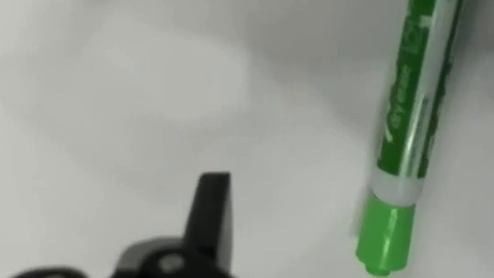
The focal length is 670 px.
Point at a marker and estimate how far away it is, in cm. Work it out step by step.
Pixel: (419, 75)
Opposite edges: (388, 88), (442, 100)
Apparent size = √((442 - 388)² + (100 - 88)²) = 55 px
Physical size ≈ 1.8 cm
Depth = focal length · physical size / apparent size = 670 · 1.8 / 55 = 21.9 cm
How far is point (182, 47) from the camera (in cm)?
22.9
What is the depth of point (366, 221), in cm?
23.6
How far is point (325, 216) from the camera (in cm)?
24.2
